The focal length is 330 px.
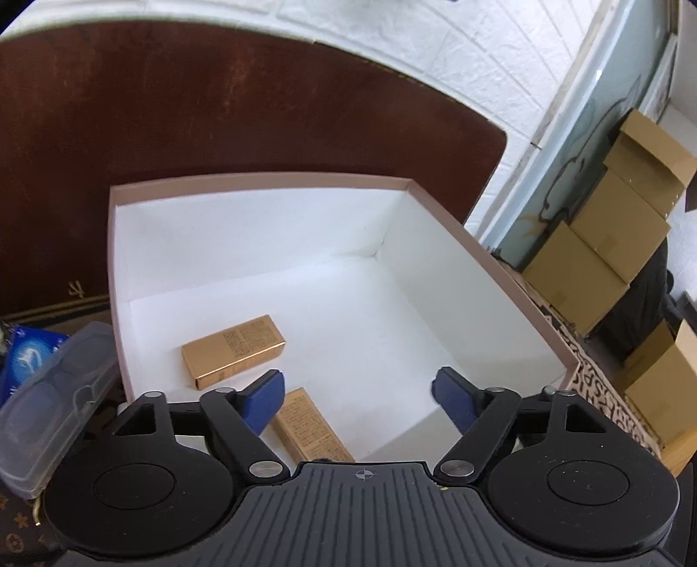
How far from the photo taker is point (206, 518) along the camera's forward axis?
0.143ft

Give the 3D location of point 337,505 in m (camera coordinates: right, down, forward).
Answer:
(-0.004, 0.038, 0.051)

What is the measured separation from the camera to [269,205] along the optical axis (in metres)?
0.262

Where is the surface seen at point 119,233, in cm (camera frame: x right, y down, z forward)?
(-17.5, -4.7, 18.6)

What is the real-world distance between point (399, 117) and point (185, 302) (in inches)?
10.51

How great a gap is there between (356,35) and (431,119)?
0.125 m

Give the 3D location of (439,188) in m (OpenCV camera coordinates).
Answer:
(0.104, -0.144, 0.406)

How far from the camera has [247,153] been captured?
0.737 ft

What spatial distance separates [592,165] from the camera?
35.50 inches

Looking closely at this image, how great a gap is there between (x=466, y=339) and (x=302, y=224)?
20.4 cm

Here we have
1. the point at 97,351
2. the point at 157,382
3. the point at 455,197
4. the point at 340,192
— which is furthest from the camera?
the point at 455,197

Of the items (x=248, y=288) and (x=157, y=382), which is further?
(x=248, y=288)

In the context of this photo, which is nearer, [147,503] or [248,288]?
[147,503]

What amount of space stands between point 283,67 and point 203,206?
0.396 ft

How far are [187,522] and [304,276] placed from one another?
313 millimetres

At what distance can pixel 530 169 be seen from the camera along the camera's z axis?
606 millimetres

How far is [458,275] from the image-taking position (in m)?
0.322

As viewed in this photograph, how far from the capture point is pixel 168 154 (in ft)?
0.606

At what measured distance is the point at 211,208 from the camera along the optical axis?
22.7 centimetres

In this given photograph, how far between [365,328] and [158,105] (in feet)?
0.898

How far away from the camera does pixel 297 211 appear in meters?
0.287

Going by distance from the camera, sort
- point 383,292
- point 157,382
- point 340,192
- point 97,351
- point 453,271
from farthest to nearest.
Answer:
point 383,292
point 453,271
point 340,192
point 157,382
point 97,351

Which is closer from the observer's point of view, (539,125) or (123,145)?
(123,145)
